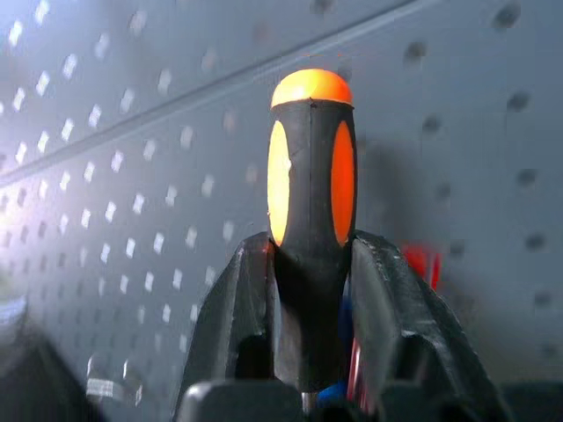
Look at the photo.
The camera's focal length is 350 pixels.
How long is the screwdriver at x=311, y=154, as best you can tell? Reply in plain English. Looks like 0.089 metres.
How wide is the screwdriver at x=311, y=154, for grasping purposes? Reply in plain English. About 0.022 metres, judging by the image.
